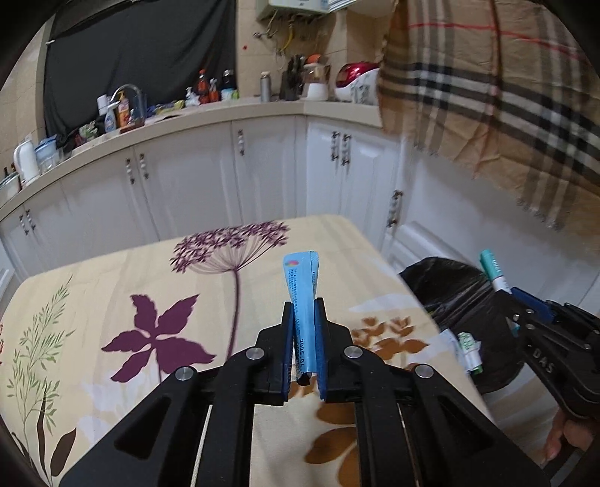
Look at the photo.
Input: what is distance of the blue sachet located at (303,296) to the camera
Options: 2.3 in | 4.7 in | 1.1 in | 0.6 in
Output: 4.7 in
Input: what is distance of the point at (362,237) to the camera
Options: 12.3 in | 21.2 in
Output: 12.3 in
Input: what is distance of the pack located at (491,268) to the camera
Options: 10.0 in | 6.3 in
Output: 6.3 in
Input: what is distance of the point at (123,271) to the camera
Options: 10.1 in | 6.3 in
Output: 10.1 in
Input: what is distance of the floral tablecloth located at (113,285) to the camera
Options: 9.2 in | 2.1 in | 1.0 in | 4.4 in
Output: 9.2 in
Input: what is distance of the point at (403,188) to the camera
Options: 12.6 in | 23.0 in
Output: 23.0 in
